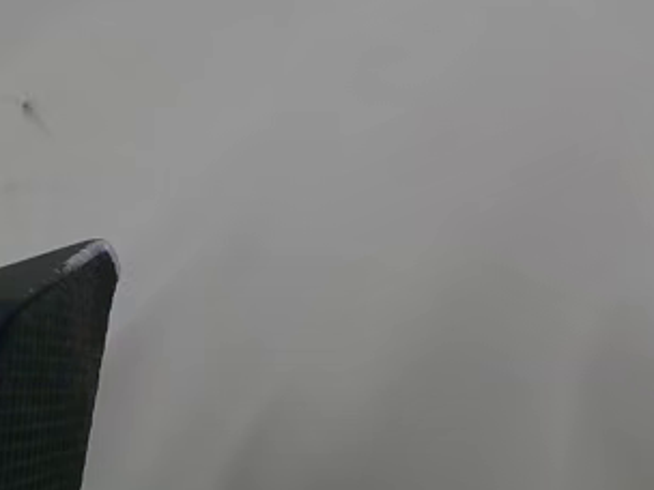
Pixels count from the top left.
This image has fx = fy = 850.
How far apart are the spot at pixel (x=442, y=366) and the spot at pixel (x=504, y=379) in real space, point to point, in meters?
0.010 m
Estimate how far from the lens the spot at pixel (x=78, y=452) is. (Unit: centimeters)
8.8 cm
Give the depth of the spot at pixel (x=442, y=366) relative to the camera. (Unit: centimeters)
13.0 cm
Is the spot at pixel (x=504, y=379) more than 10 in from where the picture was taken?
No
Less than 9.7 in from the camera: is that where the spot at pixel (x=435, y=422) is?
Yes
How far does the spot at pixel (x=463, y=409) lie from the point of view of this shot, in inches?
5.0 in
